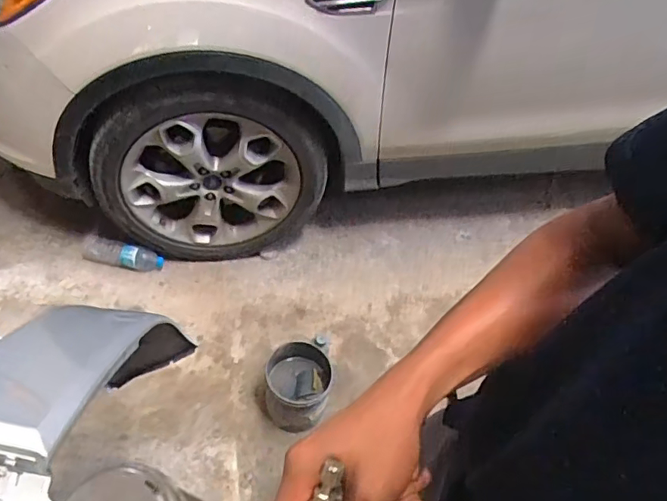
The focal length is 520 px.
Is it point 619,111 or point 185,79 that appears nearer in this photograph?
point 185,79

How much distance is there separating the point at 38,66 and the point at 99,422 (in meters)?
0.909

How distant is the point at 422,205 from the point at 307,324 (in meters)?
0.680

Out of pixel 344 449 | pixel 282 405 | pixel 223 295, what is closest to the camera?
pixel 344 449

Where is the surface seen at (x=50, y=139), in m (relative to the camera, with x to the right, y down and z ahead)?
(-0.763, -0.298, 1.317)

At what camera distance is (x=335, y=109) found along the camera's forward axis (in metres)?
1.371

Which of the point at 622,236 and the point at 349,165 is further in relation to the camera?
the point at 349,165

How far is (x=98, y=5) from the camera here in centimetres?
119.6

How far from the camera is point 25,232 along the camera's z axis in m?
1.725

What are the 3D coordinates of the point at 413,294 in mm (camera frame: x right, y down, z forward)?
(268, 147, 1786)

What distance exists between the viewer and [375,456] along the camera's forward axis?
1.066ft

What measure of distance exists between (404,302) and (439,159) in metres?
0.481

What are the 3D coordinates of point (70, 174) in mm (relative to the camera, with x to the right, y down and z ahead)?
(-755, -217, 1409)

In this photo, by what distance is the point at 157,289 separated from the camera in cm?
156.2

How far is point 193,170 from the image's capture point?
1.456 meters

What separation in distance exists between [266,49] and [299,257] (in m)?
0.771

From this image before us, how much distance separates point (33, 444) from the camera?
0.414 metres

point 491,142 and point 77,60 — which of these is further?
point 491,142

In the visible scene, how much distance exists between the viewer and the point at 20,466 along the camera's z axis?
0.412 m

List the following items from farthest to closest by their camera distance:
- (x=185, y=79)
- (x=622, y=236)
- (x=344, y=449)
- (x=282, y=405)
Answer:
(x=282, y=405) → (x=185, y=79) → (x=622, y=236) → (x=344, y=449)

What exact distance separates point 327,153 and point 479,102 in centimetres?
45.5

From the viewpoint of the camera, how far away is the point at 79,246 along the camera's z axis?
168.4 centimetres

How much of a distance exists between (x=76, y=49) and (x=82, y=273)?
72.9 centimetres
